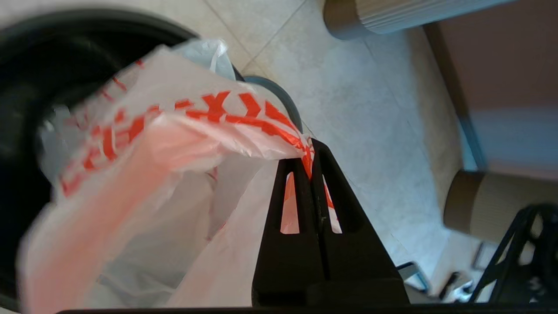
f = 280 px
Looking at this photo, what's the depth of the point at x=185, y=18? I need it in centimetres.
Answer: The point at x=185, y=18 lies at roughly 51.8 centimetres from the camera.
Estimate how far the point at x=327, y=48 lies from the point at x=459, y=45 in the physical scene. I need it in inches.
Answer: The point at x=459, y=45 and the point at x=327, y=48 are 17.4 inches apart.
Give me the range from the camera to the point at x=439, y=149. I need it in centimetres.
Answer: The point at x=439, y=149 appears at a camera distance of 94.9 centimetres.
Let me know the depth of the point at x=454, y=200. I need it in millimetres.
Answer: Along the camera's viewing axis, the point at x=454, y=200 is 990 millimetres out.
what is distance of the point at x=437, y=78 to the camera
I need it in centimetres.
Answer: Looking through the camera, the point at x=437, y=78 is about 90.1 centimetres away.
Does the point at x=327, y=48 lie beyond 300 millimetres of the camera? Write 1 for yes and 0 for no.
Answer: 1
